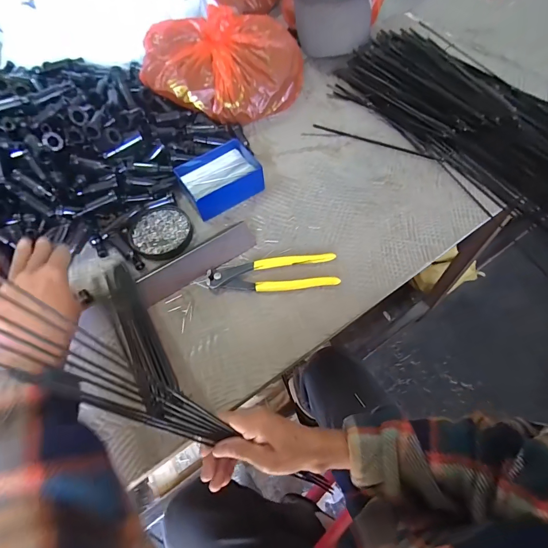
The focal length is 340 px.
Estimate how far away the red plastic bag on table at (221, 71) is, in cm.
58.1
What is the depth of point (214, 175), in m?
0.48
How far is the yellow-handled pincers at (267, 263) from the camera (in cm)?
43.0
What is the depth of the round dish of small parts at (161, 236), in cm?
47.8
